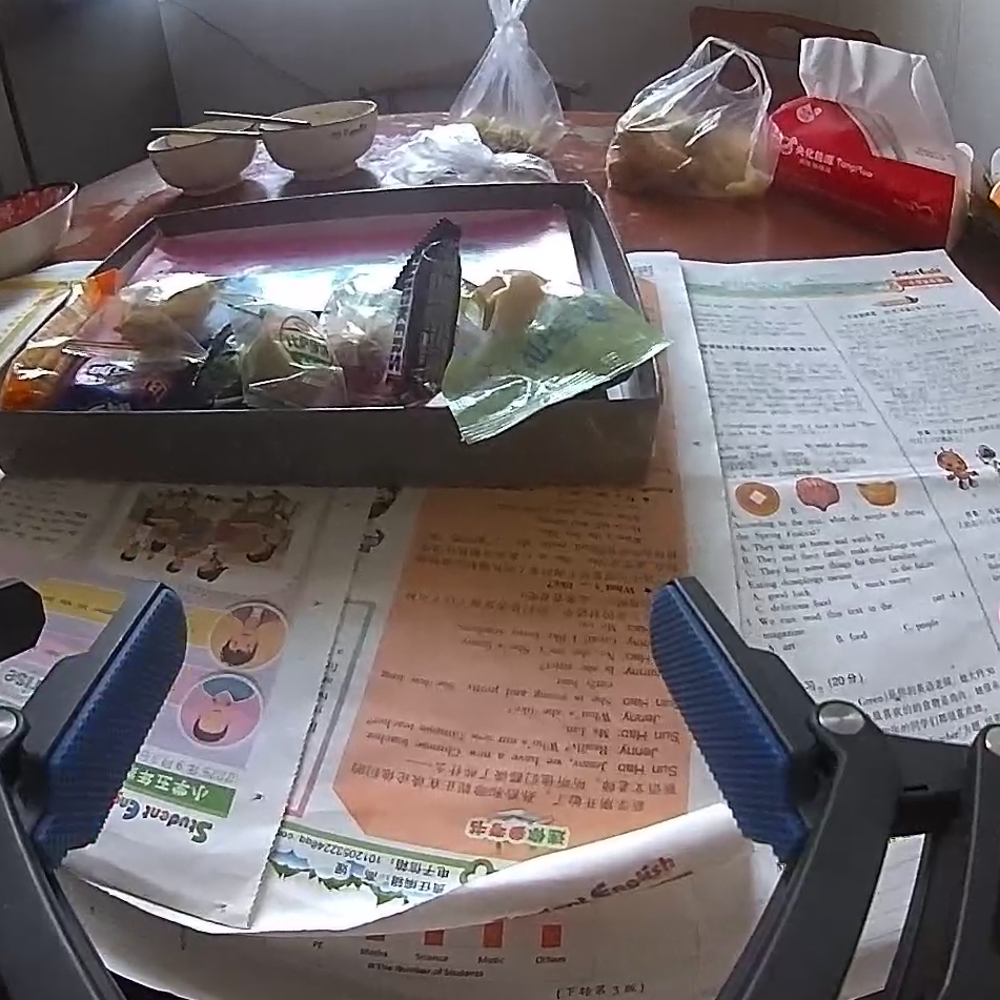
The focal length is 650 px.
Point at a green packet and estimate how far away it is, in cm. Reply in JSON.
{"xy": [513, 369], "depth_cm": 22.4}
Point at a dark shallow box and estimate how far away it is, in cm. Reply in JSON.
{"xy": [589, 440], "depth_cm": 22.3}
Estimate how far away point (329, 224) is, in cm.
41.9
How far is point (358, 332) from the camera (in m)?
0.259
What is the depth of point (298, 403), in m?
0.237
